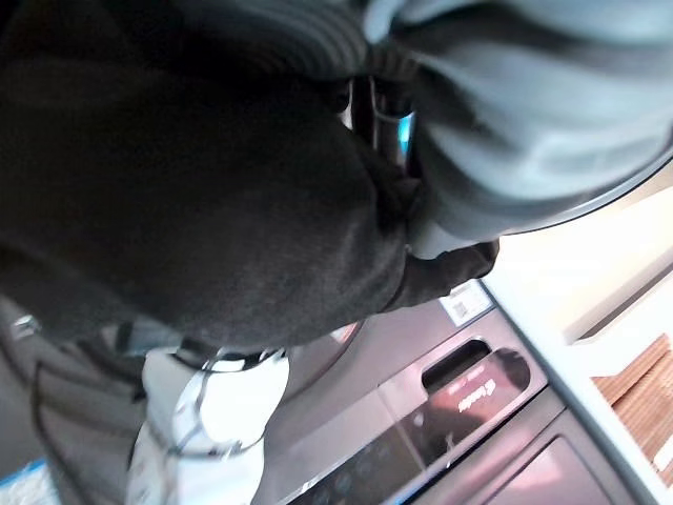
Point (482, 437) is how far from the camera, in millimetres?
335 millimetres
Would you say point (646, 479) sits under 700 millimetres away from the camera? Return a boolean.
True
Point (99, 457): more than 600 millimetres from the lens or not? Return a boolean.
False
